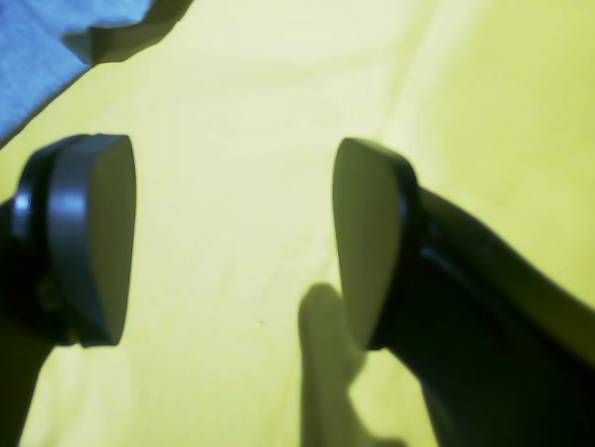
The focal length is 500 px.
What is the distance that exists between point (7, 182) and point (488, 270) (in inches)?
11.15

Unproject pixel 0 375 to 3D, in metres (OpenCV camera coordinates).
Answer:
(-0.046, 0.024, 0.073)

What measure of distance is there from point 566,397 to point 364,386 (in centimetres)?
19.6

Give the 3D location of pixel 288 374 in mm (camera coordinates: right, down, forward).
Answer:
(-6, 74, 252)

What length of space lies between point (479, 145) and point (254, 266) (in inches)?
4.87

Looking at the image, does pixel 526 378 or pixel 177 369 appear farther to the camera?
pixel 177 369

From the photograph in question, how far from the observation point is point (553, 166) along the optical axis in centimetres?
24.7

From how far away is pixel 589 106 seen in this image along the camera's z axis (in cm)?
24.7

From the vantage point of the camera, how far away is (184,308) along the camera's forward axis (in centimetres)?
25.9

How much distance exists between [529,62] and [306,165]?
116 millimetres

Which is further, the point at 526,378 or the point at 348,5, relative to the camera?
the point at 348,5

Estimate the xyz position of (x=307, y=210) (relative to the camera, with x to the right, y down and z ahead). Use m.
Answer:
(0.004, -0.007, 0.257)

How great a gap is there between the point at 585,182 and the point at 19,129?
0.299m

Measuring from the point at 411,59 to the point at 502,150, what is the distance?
62mm

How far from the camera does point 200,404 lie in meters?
0.255

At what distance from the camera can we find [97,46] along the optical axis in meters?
0.275

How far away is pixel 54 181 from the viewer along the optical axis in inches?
3.08

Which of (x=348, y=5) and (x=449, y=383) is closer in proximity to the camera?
(x=449, y=383)

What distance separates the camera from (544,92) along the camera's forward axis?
250 mm

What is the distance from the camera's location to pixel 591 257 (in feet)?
0.796

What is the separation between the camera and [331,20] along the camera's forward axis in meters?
0.262
